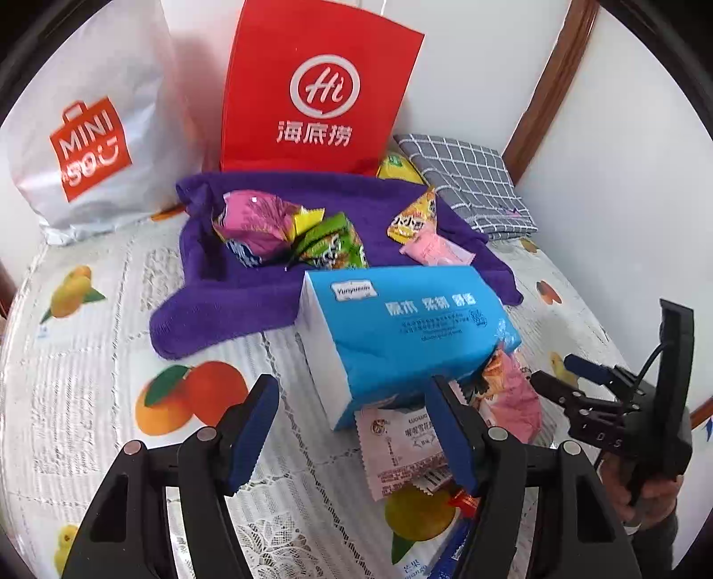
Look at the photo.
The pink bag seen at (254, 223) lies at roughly 18.8 centimetres from the camera.
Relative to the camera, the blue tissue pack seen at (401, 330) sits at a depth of 15.4 centimetres.
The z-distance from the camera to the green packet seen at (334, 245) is 22.0 centimetres.
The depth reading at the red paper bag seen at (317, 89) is 23.8 centimetres.
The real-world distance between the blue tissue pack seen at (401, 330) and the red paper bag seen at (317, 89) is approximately 28.5 centimetres.
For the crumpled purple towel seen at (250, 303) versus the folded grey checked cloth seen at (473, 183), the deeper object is the folded grey checked cloth.
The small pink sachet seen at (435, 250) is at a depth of 29.0 centimetres.
